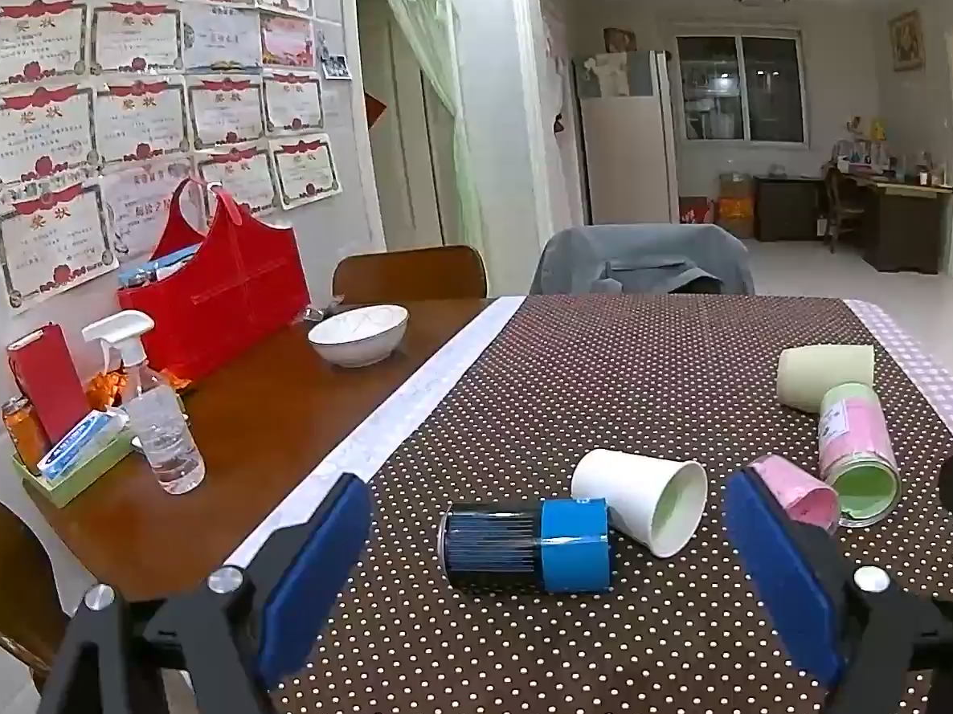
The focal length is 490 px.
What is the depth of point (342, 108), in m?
1.434
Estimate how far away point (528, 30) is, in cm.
216.7
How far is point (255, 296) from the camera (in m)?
0.893
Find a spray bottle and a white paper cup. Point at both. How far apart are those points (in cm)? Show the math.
Spray bottle: pixel (149, 402), depth ≈ 41.9 cm
White paper cup: pixel (654, 496), depth ≈ 31.3 cm
Difference in the image plane ≈ 51.4 cm
Depth difference = 41.9 - 31.3 = 10.6 cm
Distance = sqrt(difference in the image plane^2 + depth difference^2) = sqrt(51.4^2 + 10.6^2) = 52.5 cm
